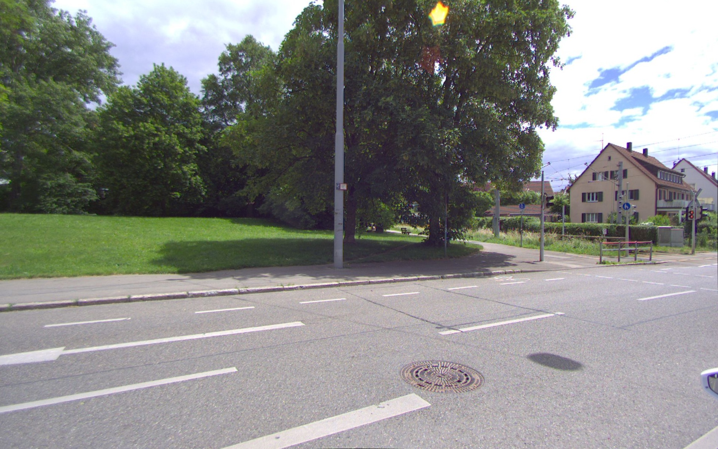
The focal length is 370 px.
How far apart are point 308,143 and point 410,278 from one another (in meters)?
7.15

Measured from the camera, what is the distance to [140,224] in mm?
24949

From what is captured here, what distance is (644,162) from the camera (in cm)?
5013

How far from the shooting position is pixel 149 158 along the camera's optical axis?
3299cm

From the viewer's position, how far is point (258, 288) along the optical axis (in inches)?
341

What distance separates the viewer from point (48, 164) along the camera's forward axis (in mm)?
39347

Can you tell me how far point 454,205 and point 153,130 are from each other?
28.9m

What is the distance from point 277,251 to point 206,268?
3527mm

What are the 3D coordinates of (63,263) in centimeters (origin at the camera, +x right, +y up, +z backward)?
(-816, -97, -1008)

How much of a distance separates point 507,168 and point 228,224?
21533 millimetres

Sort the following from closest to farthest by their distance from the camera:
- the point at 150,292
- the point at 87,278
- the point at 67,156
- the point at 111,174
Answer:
the point at 150,292, the point at 87,278, the point at 111,174, the point at 67,156

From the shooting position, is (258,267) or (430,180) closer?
(258,267)

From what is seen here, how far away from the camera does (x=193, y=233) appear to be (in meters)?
20.6

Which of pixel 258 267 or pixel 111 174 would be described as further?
pixel 111 174

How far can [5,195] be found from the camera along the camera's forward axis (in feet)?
131

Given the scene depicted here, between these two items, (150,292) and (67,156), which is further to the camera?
(67,156)

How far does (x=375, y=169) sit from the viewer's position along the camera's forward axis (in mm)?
13277

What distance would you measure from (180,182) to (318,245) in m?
26.0

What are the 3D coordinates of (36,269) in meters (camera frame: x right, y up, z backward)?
(-8.30, -1.03, -9.38)

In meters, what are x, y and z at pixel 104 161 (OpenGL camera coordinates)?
(-23.05, 5.69, -33.00)

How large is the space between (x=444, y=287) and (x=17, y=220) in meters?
25.2

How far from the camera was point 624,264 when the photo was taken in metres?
15.5

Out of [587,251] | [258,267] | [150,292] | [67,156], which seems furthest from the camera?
[67,156]
